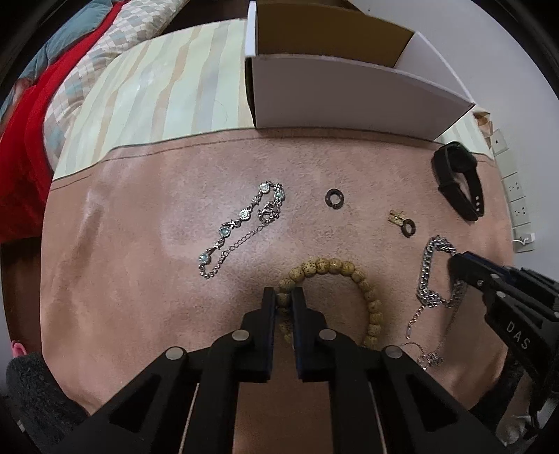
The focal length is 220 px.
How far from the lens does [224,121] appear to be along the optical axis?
15.0 cm

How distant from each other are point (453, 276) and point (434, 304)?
1.29 inches

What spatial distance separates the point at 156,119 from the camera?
0.15m

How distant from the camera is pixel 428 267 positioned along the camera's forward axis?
0.455 feet

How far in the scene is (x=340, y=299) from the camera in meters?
0.13

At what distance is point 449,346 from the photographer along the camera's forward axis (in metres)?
0.13

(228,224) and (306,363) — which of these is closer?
(306,363)

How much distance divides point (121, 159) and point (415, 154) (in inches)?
10.32

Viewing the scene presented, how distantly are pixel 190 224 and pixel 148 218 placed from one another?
0.116 feet

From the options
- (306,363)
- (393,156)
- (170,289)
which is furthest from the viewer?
(393,156)

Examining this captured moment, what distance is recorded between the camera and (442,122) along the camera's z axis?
5.20 inches

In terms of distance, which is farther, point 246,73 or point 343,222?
point 343,222

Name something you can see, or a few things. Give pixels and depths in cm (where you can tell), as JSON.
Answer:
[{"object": "tan bead bracelet", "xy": [353, 270]}, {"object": "pink mat", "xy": [139, 279], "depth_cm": 12.6}, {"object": "thin chain", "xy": [431, 356]}]

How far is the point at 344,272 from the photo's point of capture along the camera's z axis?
0.432 feet

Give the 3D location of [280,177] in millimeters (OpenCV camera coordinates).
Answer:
(-1, -41, 144)

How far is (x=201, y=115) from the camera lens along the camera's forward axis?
0.492ft

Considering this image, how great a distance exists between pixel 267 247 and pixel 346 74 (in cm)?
12.1

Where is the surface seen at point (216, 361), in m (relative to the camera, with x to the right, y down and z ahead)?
(-0.022, 0.041, 0.060)
